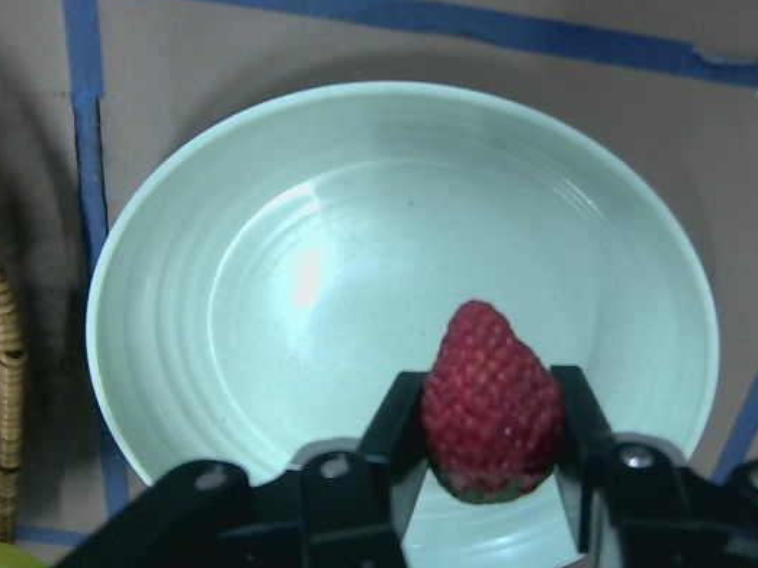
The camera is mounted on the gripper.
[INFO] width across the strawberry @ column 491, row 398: 2.9 cm
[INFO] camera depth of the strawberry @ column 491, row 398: 13.4 cm
